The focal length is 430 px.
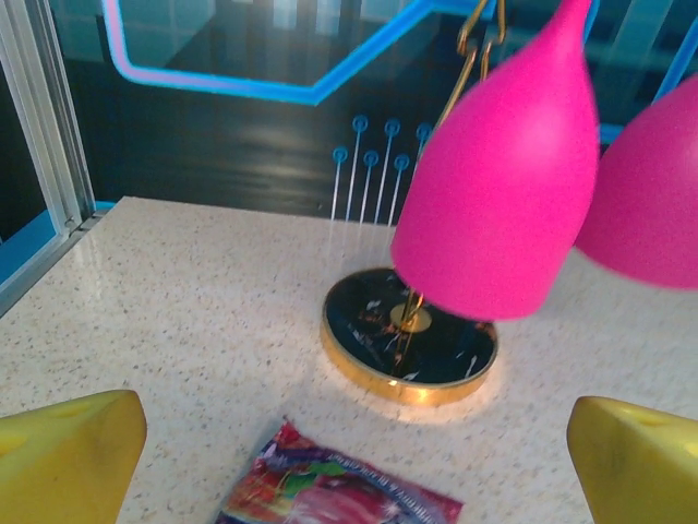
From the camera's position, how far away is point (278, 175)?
20.54 inches

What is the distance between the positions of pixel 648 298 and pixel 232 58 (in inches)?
21.18

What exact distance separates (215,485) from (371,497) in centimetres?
9.7

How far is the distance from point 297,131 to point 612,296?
0.409 m

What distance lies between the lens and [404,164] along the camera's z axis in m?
0.510

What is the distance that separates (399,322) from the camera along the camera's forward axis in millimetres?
367

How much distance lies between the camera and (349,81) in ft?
1.511

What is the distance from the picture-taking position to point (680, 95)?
0.217 m

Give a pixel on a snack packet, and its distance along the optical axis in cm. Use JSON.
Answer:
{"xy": [338, 501], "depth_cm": 22.7}

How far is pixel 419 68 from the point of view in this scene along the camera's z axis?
45.1 centimetres

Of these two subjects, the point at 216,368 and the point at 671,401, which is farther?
the point at 671,401

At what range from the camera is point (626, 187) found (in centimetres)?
23.0

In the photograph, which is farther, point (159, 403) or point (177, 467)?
point (159, 403)

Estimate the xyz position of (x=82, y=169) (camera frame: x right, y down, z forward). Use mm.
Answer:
(-321, -110, 506)

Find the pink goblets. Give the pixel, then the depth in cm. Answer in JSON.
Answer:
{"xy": [497, 185], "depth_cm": 16.5}

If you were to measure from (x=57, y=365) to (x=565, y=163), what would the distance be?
357mm

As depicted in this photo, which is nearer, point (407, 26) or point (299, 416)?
point (299, 416)

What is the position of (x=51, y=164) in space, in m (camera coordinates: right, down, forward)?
(-0.337, -0.110, 0.476)

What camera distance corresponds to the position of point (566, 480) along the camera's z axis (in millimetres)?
286
